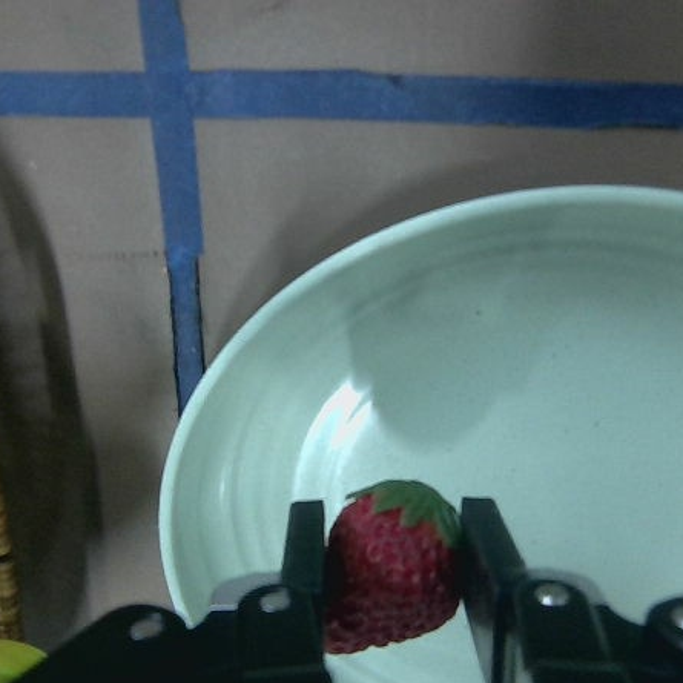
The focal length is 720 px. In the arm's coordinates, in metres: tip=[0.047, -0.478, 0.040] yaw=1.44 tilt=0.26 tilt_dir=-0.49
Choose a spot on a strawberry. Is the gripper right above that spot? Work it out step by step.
Strawberry: at (390, 556)
Going straight down, the gripper lands at: (395, 540)
Offset right in the picture ~ 0.000 m
Offset up in the picture ~ 0.011 m (as if seen from straight overhead; perspective puts the point's pixel below the landing spot)
Picture right, in the arm's axes = (cos(yaw), sin(yaw)) = (cos(1.44), sin(1.44)) = (0.130, 0.991)
Picture up, in the arm's axes = (-sin(yaw), cos(yaw)) = (-0.991, 0.130)
Move = offset right * picture right + offset up * picture up = 0.000 * (0.130, 0.991) + 0.011 * (-0.991, 0.130) = (-0.011, 0.001) m
New position = tip + move = (0.047, -0.478) + (-0.011, 0.001) = (0.036, -0.477) m
Length of the move = sqrt((-0.011)**2 + 0.001**2) = 0.011 m
Lined up (within 0.02 m)? 0.011 < 0.02, so yes
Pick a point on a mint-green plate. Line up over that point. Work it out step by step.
Mint-green plate: at (588, 356)
Going straight down, the gripper lands at: (395, 540)
Offset right in the picture ~ 0.043 m
Offset up in the picture ~ 0.031 m
Picture right, in the arm's axes = (cos(yaw), sin(yaw)) = (cos(1.44), sin(1.44)) = (0.130, 0.991)
Picture up, in the arm's axes = (-sin(yaw), cos(yaw)) = (-0.991, 0.130)
Move = offset right * picture right + offset up * picture up = 0.043 * (0.130, 0.991) + 0.031 * (-0.991, 0.130) = (-0.025, 0.047) m
New position = tip + move = (0.047, -0.478) + (-0.025, 0.047) = (0.022, -0.431) m
Length of the move = sqrt((-0.025)**2 + 0.047**2) = 0.053 m
Already lined up (within 0.02 m)? 0.053 >= 0.02, so no
